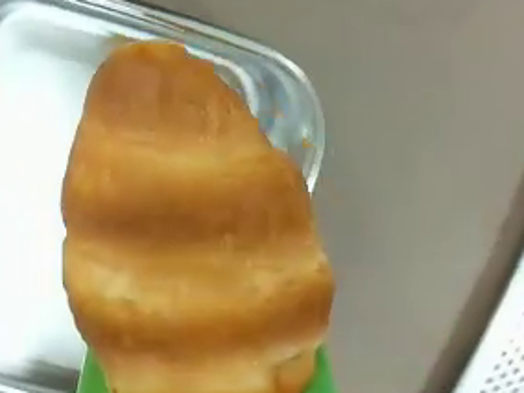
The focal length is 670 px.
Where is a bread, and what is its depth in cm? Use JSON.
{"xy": [196, 266], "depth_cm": 10.6}
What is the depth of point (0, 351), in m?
0.27
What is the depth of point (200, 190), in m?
0.11
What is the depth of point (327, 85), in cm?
25.3
